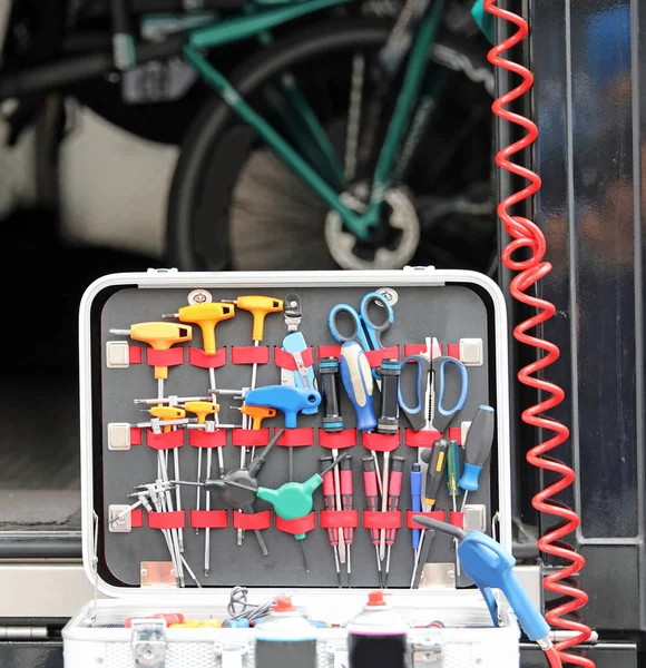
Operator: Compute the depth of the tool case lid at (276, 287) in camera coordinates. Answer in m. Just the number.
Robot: 1.53
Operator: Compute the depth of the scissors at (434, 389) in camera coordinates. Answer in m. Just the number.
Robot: 1.52
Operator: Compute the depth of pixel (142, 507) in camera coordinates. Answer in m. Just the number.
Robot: 1.54
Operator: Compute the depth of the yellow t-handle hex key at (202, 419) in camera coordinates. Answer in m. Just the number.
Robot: 1.53
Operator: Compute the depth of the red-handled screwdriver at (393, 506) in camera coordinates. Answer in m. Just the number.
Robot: 1.52
